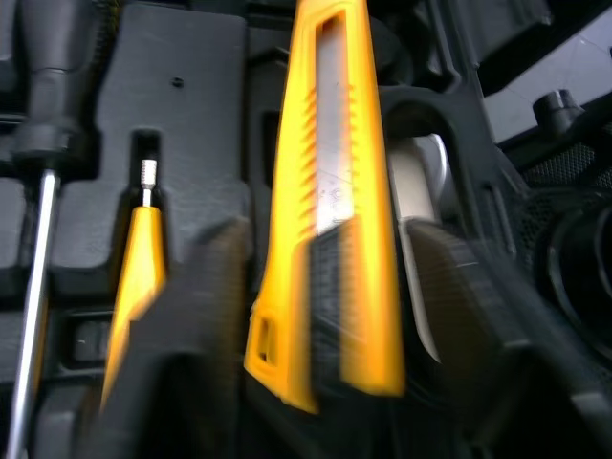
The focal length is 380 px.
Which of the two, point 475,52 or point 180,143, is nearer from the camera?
point 180,143

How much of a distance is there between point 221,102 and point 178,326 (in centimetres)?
8.5

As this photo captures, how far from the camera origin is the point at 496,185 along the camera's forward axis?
5.18 inches

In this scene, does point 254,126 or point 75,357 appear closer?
point 75,357

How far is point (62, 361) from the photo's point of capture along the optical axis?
0.320 feet

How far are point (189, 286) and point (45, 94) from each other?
8.7 cm

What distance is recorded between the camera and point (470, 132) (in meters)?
0.138

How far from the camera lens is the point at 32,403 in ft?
0.296

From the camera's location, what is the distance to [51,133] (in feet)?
0.361

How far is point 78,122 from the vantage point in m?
0.115

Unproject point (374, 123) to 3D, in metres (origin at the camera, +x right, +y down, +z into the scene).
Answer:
(0.021, -0.032, 0.115)

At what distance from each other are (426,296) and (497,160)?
73 mm

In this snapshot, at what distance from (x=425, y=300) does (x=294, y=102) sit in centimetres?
7.6

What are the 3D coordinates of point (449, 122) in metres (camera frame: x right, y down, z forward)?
(0.054, -0.039, 0.138)

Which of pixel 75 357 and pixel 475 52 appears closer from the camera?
pixel 75 357

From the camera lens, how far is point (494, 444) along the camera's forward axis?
0.068 m

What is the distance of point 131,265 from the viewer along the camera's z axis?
102mm

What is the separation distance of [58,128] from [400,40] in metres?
0.136

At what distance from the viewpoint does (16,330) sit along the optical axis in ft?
0.319

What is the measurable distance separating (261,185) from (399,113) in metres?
0.059

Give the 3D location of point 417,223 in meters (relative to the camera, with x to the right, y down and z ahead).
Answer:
(0.032, -0.001, 0.106)
